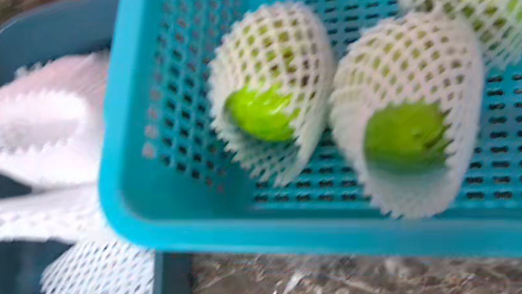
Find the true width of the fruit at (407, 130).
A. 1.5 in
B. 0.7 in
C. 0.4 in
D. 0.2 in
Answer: A
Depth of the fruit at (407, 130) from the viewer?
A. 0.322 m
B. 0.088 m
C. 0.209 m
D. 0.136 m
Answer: C
